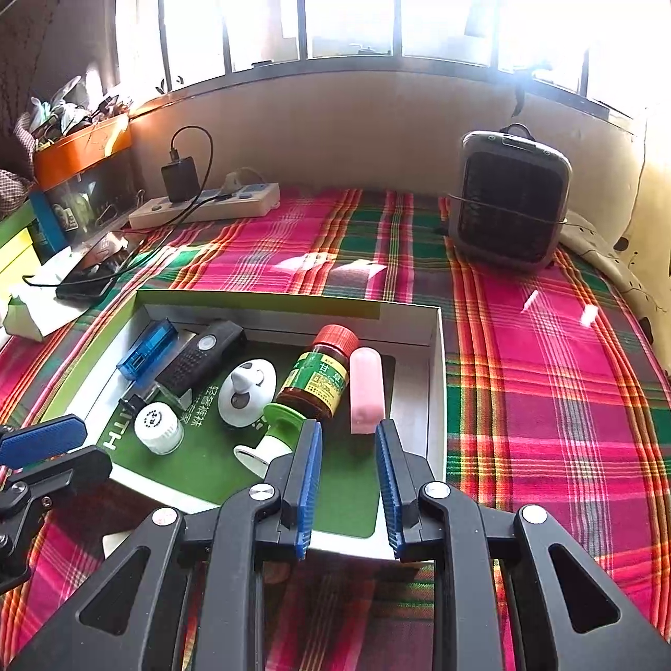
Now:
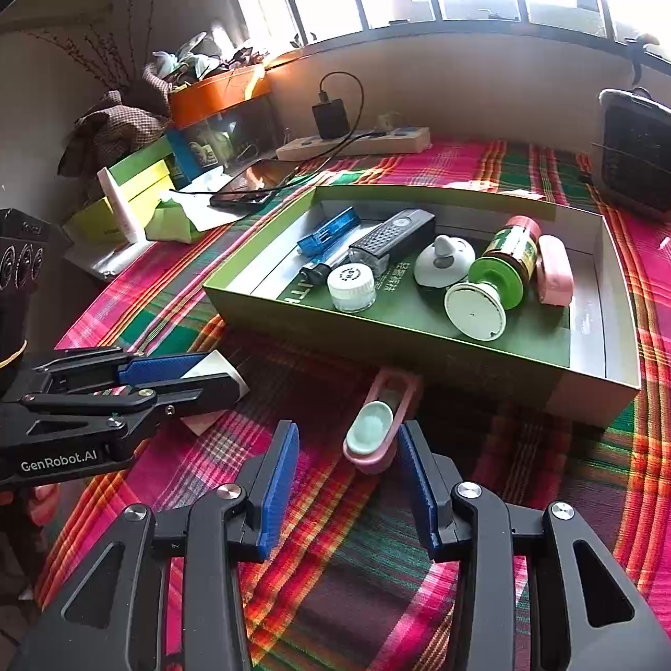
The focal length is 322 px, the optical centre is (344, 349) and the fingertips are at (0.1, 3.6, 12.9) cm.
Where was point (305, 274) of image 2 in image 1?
[124, 404]
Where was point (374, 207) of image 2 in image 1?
[192, 313]
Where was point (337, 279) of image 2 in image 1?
[142, 425]
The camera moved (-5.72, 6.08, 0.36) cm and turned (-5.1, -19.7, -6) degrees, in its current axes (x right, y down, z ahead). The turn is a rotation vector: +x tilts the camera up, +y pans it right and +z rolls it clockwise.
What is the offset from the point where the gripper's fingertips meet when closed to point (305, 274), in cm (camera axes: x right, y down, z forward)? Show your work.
Same point in image 1: (124, 404)
Lens distortion: too large to triangulate
Depth ≈ 22.0 cm
Right of the camera ≈ -2.7 cm
Down from the camera ≈ -5.3 cm
From the fingertips = (right, down, depth) − fingertips = (-2.7, -5.3, 22.0) − (0.1, 3.6, 12.9) = (-2.8, -8.9, 9.1) cm
Would the fingertips close on that exact spot? no
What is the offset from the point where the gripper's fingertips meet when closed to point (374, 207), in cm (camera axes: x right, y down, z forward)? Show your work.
Same point in image 1: (192, 313)
Lens distortion: too large to triangulate
Depth ≈ 25.3 cm
Right of the camera ≈ 2.6 cm
Down from the camera ≈ -12.0 cm
From the fingertips = (right, down, depth) − fingertips = (2.6, -12.0, 25.3) − (0.1, 3.6, 12.9) = (2.5, -15.6, 12.4) cm
Would the fingertips close on that exact spot? no
